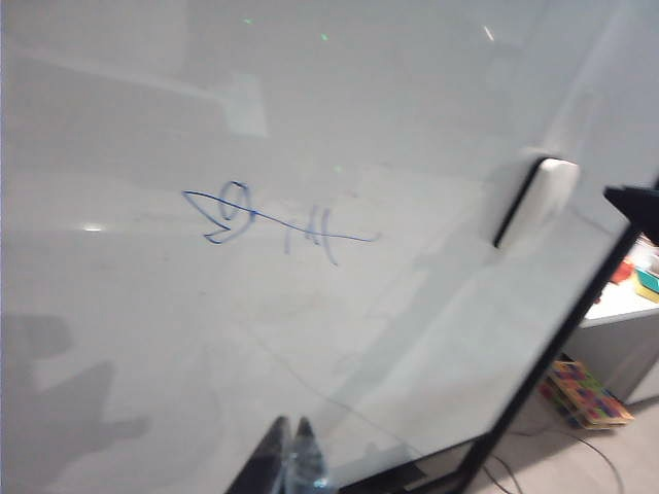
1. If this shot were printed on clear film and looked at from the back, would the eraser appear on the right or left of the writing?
left
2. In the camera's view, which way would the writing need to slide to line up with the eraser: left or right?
right
